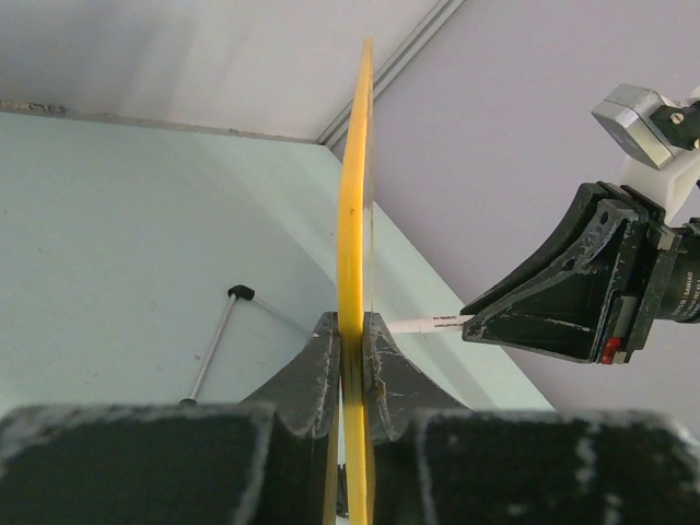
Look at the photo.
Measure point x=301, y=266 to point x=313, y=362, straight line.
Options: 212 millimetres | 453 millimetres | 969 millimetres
453 millimetres
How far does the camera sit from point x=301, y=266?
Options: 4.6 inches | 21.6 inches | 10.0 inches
21.6 inches
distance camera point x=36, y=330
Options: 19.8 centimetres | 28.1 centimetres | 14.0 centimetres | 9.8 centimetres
28.1 centimetres
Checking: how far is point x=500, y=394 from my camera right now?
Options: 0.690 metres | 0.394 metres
0.690 metres
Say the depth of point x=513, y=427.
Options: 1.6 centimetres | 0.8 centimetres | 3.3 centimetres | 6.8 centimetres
3.3 centimetres
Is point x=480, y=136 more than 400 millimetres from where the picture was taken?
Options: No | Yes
Yes
